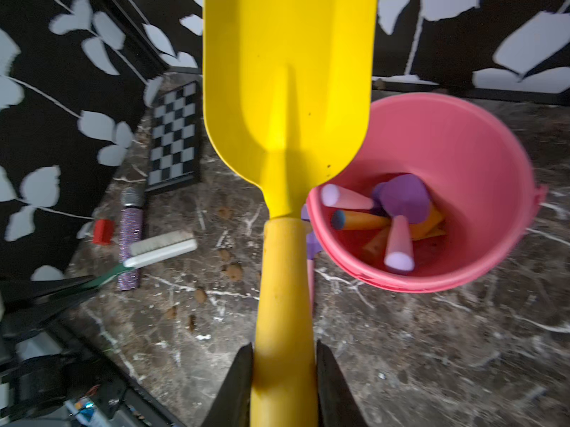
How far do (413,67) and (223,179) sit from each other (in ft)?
1.464

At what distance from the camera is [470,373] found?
1.101 feet

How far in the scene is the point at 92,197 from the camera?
69.8cm

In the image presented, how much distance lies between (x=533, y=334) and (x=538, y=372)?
43 mm

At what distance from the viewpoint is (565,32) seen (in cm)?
35.1

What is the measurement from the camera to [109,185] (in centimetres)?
67.7

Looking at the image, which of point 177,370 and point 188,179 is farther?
point 188,179

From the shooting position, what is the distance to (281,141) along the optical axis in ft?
0.386

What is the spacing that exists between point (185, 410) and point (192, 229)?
12.94 inches

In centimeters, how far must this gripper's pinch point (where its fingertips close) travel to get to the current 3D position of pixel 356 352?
34.7

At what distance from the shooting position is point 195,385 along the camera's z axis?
0.443 metres

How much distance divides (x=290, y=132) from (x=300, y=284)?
0.069 metres

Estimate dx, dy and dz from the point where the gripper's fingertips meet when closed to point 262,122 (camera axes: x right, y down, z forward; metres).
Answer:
(-0.010, -0.094, 0.024)

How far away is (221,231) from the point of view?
20.54 inches

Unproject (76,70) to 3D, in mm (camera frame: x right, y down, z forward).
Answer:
(-529, -338, 603)

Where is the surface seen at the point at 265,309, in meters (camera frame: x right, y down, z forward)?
(-0.007, 0.031, 0.081)

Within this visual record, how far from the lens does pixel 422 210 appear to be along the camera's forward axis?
35.8cm

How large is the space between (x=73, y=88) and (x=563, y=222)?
102.3cm

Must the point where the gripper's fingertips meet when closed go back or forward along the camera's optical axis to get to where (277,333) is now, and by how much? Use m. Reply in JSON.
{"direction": "back", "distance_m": 0.018}

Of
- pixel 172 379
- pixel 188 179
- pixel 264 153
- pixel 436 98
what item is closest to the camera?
pixel 264 153

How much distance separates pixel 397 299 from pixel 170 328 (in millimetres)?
444

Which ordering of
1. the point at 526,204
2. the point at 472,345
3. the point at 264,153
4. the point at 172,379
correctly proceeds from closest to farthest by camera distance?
the point at 264,153
the point at 526,204
the point at 472,345
the point at 172,379

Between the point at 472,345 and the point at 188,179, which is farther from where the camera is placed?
the point at 188,179

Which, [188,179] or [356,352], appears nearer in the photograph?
[356,352]

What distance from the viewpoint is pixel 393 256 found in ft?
0.817

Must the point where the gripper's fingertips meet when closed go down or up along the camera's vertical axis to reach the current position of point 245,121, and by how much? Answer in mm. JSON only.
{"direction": "up", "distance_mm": 94}

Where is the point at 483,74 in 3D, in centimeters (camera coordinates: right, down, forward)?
(35.5, -23.2, 44.2)
